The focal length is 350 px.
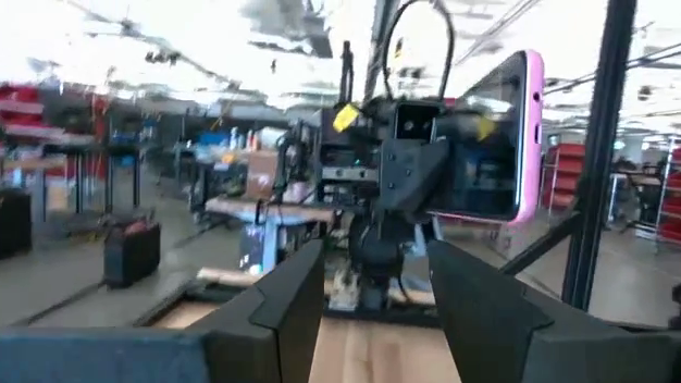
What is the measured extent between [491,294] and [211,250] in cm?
355.7

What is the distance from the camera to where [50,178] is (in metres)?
3.630

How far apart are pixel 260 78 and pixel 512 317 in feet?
16.162

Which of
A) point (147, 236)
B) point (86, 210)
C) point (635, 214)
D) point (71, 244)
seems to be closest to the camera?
point (147, 236)

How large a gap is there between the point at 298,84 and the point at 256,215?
301.4 cm

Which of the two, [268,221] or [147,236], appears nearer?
[268,221]

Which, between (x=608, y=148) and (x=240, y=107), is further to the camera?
(x=240, y=107)

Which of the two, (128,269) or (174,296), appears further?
(128,269)

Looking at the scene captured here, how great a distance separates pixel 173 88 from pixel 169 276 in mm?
2929

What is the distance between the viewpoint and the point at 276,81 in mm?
4645

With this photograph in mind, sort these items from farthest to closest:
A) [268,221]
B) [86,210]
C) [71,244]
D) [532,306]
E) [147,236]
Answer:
1. [86,210]
2. [71,244]
3. [147,236]
4. [268,221]
5. [532,306]

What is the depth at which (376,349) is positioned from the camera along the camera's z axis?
557 mm

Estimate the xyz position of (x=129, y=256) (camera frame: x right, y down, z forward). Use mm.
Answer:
(-1465, 451, 2446)

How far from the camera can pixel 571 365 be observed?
4.8cm

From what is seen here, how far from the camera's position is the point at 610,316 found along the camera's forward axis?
99.30 inches

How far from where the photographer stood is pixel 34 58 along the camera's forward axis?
4020 millimetres

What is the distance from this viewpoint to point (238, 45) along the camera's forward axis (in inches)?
176.28

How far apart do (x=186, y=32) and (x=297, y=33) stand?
1.355 metres

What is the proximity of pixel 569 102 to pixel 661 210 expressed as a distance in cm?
174.1

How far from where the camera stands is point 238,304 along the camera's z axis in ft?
0.216

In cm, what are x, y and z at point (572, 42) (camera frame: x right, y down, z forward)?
(258.9, -165.5, 387.3)

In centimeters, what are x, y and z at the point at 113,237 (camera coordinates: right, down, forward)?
(-154.1, 31.5, 238.8)

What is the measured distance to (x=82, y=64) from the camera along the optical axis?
168.48 inches
